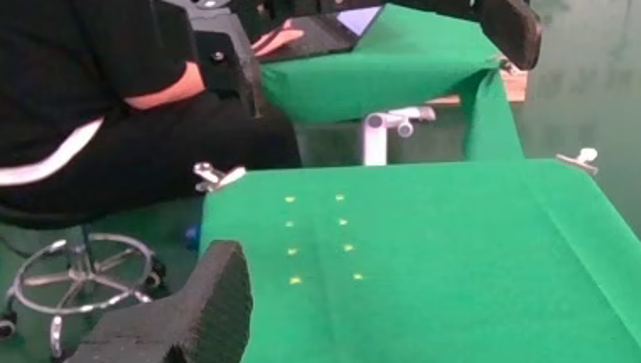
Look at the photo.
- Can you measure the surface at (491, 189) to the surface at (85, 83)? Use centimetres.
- approx. 75.6 cm
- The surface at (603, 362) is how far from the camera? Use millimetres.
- approx. 739 mm
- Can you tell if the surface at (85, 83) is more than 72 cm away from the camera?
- yes
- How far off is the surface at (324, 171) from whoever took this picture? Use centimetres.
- approx. 114.8 cm
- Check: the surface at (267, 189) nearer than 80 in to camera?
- yes
